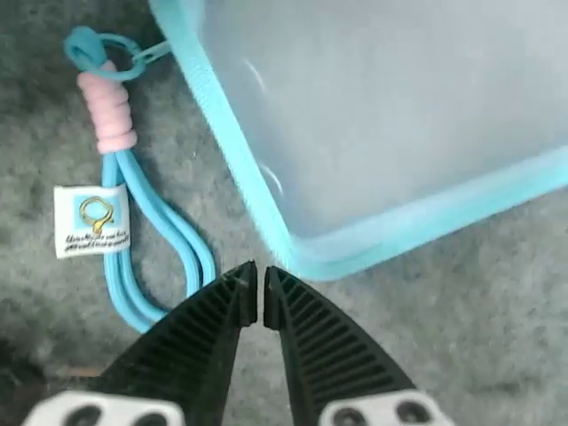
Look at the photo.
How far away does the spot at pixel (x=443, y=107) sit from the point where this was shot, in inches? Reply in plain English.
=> Relative to the camera, the spot at pixel (x=443, y=107) sits at a depth of 6.7 in.
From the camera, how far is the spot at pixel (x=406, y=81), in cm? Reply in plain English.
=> From the viewpoint of this photo, the spot at pixel (x=406, y=81) is 16.6 cm away.
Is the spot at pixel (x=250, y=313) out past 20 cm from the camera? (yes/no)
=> no
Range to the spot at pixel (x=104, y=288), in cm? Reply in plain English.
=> The camera sees the spot at pixel (x=104, y=288) at a depth of 18.9 cm.
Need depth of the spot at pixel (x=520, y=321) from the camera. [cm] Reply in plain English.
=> The camera sees the spot at pixel (x=520, y=321) at a depth of 20.7 cm.
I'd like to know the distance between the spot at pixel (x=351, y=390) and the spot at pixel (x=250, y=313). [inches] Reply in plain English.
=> The spot at pixel (x=351, y=390) and the spot at pixel (x=250, y=313) sit about 1.9 in from each other.
